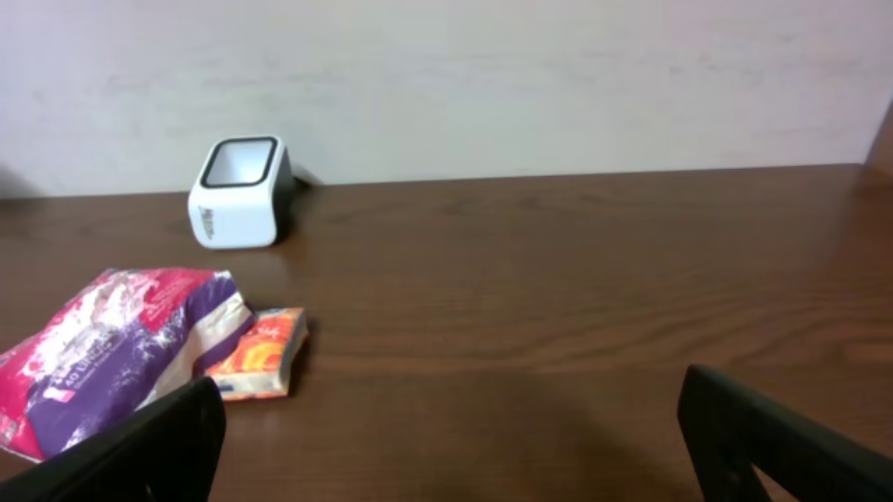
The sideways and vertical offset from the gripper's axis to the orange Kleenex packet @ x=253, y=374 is 12.2 cm to the left and 12.2 cm down.
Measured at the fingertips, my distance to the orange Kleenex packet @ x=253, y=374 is 23.3 cm.
